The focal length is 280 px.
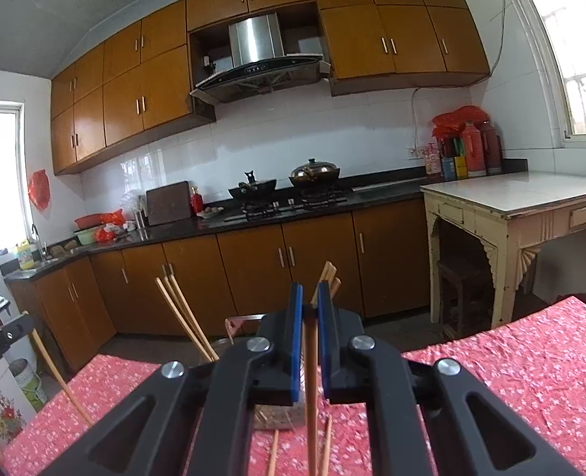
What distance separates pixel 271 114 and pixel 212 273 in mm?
1160

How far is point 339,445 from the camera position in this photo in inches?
11.61

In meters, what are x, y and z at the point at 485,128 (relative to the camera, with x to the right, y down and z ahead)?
(1.241, -0.697, 1.375)

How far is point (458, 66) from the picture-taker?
1.279 meters

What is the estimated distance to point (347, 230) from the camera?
1418mm

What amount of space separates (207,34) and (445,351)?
2.132m

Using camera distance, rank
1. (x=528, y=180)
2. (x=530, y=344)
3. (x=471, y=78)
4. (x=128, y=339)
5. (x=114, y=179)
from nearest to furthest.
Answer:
(x=530, y=344)
(x=528, y=180)
(x=471, y=78)
(x=128, y=339)
(x=114, y=179)

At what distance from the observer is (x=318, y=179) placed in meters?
1.558

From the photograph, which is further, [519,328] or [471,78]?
[471,78]

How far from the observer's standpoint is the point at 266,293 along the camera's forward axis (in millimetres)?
1561

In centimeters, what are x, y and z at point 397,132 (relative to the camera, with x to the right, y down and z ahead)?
(74.2, -74.6, 177.1)

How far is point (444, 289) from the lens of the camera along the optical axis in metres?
1.195

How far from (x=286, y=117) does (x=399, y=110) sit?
81.7 centimetres

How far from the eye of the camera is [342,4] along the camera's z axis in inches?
49.33

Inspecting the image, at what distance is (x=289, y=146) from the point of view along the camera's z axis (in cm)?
187.6

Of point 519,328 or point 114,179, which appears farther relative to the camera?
point 114,179

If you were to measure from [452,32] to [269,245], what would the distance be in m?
1.825
